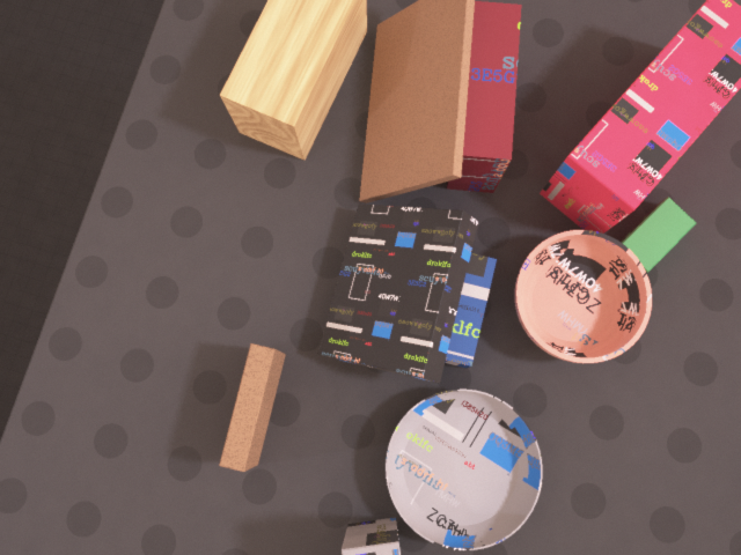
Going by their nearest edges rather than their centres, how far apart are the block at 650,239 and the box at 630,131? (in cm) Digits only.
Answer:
1.4
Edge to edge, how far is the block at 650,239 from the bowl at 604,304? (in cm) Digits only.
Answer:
0.7
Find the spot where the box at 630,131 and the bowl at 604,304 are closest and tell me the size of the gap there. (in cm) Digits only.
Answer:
0.6
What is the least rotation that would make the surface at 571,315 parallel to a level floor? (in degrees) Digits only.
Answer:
0
